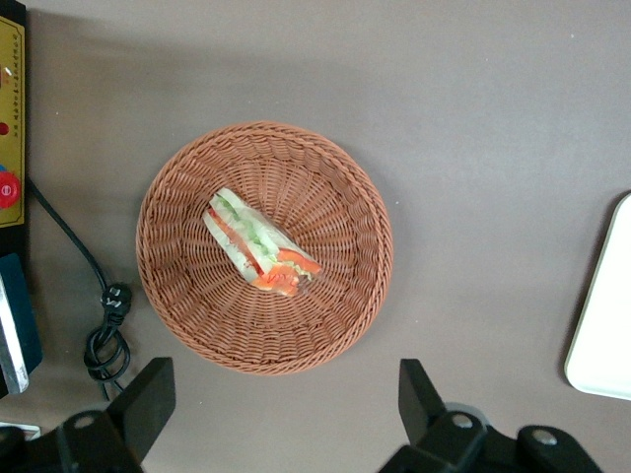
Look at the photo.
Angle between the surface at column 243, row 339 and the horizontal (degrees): 58
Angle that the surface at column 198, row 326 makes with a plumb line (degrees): 32
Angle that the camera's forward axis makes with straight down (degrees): 11
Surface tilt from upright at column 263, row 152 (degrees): 32
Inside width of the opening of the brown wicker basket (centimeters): 27.5
